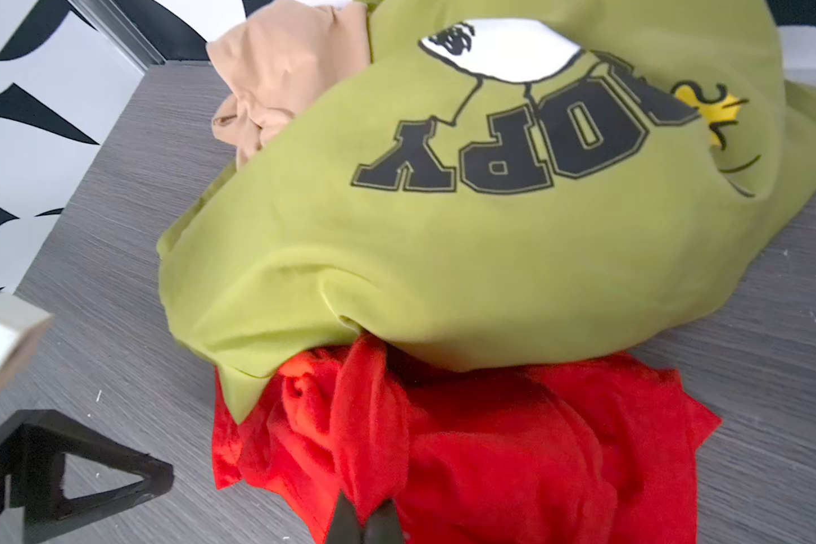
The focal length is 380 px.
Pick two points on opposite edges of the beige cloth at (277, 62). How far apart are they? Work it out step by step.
Physical size ≈ 15.2 cm
Endpoints: (216, 112), (353, 2)
Apparent size = √((353 − 216)² + (112 − 2)²) = 176 px
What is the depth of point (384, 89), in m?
0.19
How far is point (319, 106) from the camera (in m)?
0.21
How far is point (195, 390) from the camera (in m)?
0.32
